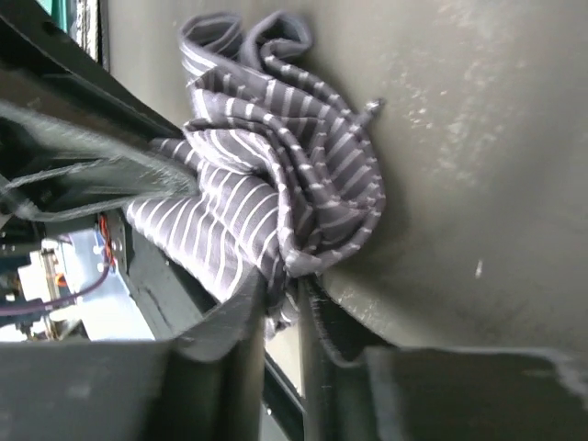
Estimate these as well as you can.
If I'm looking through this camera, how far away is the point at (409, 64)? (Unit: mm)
about 104 mm
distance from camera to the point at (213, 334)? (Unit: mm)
about 79 mm
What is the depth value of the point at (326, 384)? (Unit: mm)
about 49 mm
